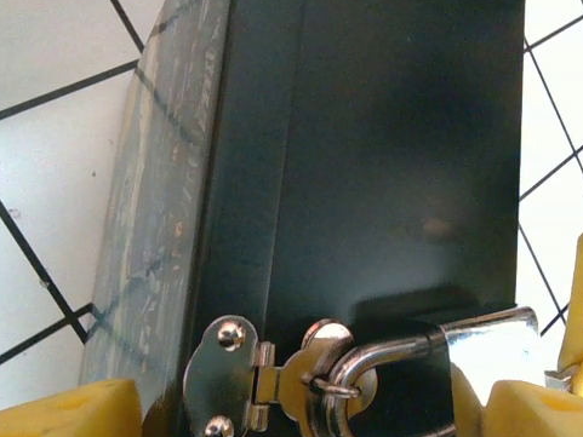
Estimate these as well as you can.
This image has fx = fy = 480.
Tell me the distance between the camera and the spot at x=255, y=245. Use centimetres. 8.8
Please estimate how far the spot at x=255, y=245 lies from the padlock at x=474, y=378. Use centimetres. 5.2
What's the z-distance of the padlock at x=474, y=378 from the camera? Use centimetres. 9.5
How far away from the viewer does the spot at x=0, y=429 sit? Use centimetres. 7.2
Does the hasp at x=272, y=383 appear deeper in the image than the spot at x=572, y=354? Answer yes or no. no
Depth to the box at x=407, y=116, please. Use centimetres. 11.0
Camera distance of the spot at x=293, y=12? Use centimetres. 10.4
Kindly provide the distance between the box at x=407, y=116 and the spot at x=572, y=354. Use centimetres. 6.7
